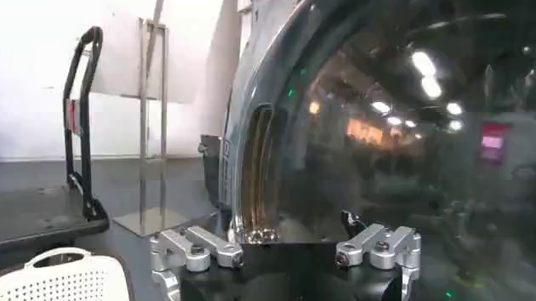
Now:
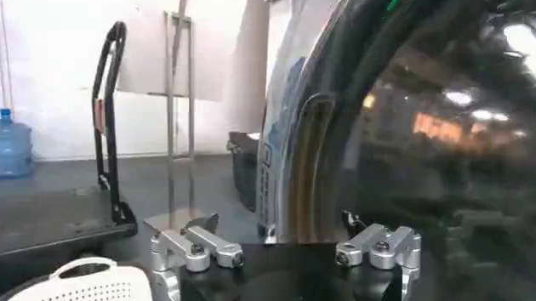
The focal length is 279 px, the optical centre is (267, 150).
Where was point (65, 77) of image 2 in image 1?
[29, 75]
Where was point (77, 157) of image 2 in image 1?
[41, 158]
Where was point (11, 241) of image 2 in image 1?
out of view
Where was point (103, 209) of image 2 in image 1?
[73, 206]
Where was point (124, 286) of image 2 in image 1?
[98, 275]
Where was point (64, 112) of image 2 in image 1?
[27, 111]
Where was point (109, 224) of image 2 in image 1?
[80, 220]
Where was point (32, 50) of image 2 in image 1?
out of view
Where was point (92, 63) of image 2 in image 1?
[59, 61]
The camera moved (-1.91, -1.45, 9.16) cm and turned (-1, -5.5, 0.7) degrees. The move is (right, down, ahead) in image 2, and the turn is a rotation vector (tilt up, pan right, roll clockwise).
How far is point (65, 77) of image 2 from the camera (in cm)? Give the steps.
In image 1: (29, 75)
Lens distortion: small
Without the rotation = (29, 75) rotated by (1, 5.5, -0.7) degrees = (70, 78)
Disparity in x = 70 - 65 = 5 px, too small to triangulate
Depth ~ 262.4 cm
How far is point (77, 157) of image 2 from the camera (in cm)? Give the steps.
In image 1: (41, 158)
Lens distortion: small
Without the rotation = (41, 158) rotated by (1, 5.5, -0.7) degrees = (82, 155)
Disparity in x = 82 - 77 = 5 px, too small to triangulate
Depth ~ 272.6 cm
